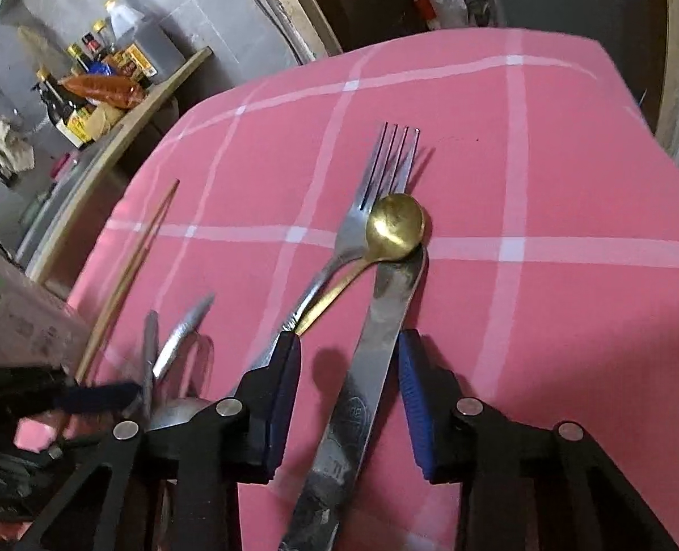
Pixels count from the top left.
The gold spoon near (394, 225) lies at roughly 14 centimetres from the camera.
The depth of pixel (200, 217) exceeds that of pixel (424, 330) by 11 centimetres.
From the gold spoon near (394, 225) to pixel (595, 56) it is 18 centimetres.
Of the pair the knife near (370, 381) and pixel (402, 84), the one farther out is pixel (402, 84).
